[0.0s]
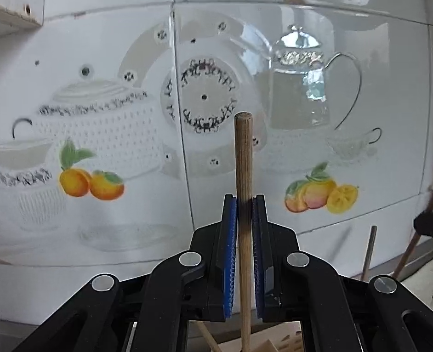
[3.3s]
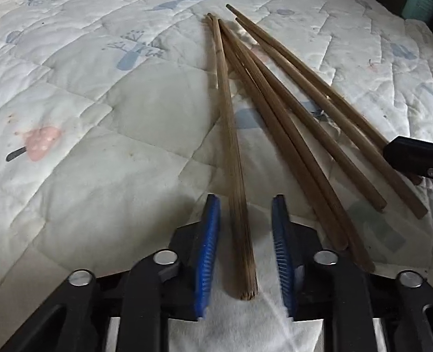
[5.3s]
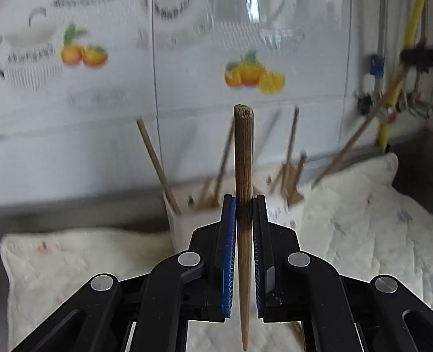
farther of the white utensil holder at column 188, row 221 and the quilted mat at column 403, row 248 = the quilted mat
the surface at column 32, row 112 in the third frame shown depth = 32.4 cm
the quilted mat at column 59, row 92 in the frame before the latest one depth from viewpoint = 16.6 cm
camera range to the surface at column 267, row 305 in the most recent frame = 6.6 cm
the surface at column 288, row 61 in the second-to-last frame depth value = 21.5 cm
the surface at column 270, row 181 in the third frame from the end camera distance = 28.7 cm
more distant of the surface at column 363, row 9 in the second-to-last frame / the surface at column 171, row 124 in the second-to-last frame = the surface at column 363, row 9 in the second-to-last frame
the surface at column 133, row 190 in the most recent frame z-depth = 42.3 cm
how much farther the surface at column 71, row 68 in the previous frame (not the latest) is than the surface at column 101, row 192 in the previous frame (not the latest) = 5.1 cm
